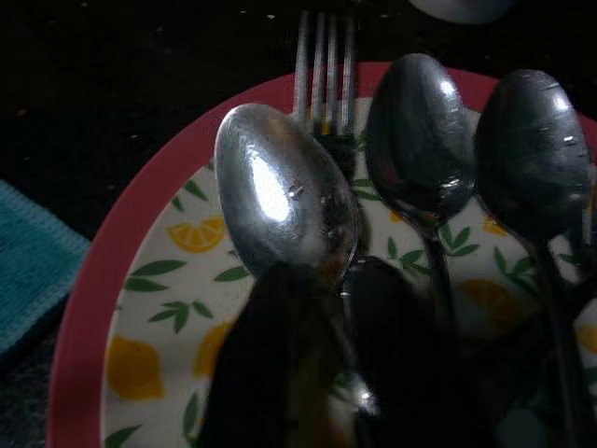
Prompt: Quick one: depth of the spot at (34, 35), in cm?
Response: About 17.4 cm from the camera.

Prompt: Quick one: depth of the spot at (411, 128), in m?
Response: Around 0.128 m.

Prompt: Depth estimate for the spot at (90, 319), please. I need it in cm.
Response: Its depth is about 10.2 cm.

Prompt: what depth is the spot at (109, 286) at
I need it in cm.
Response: It's roughly 10.7 cm from the lens.

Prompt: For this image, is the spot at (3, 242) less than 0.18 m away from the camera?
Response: yes

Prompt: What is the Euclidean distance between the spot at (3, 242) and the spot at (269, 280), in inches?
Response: Best guess: 3.6 in.

